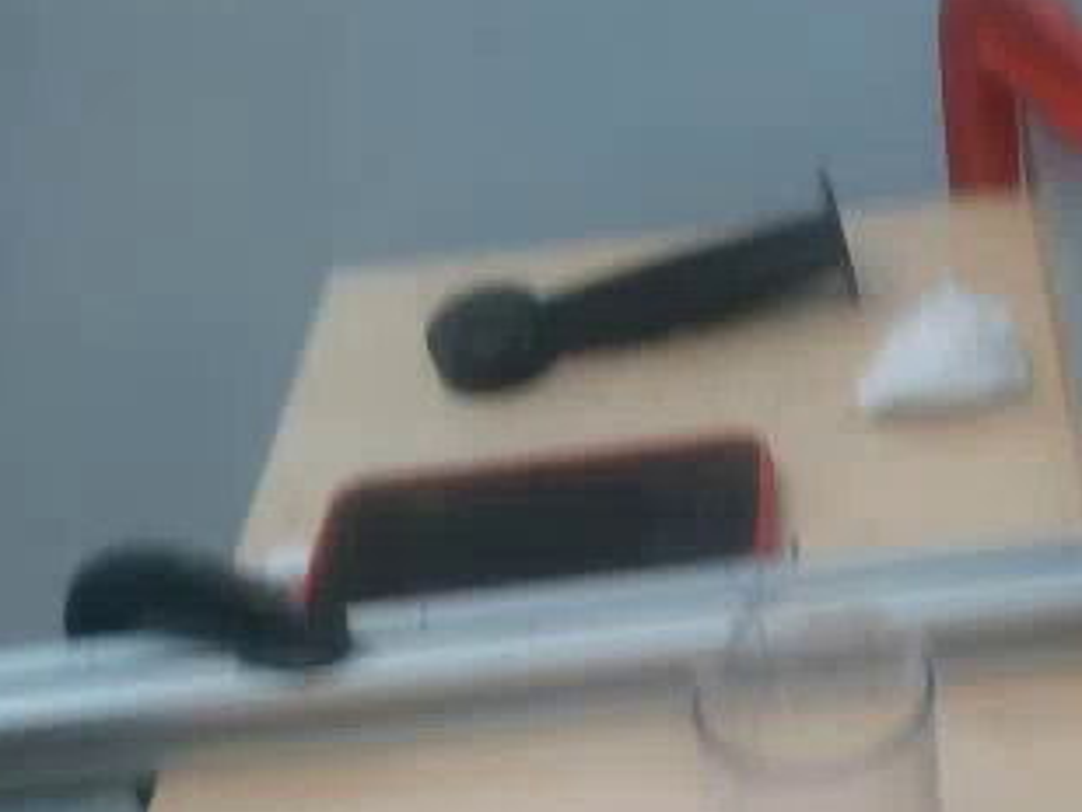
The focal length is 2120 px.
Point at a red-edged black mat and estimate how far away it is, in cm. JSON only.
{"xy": [551, 512], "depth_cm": 66.9}
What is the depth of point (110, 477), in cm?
146.2
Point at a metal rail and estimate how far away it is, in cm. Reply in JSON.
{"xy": [439, 659], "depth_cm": 60.3}
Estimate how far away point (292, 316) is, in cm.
138.6
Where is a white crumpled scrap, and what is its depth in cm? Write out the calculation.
Location: (947, 351)
Edge pixels: (877, 348), (1027, 348)
Size in the image = 1027 - 877 = 150 px
True size ≈ 5.0 cm
Distance = focal length × true size / size in the image = 2120 × 5.0 / 150 = 70.7 cm
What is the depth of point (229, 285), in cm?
137.2
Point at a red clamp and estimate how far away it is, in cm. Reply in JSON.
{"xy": [1034, 57], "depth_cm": 73.1}
